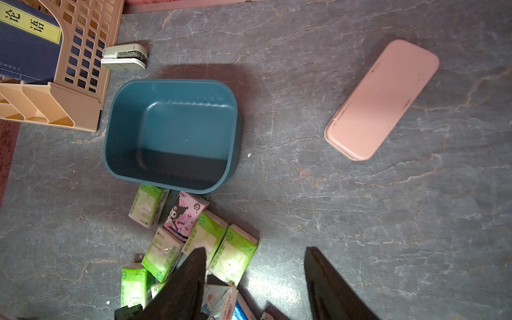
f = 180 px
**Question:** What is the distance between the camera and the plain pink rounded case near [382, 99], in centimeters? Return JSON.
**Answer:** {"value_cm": 24.8}

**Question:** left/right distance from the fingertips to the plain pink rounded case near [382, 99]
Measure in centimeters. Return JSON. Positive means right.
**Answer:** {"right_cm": 17.8}

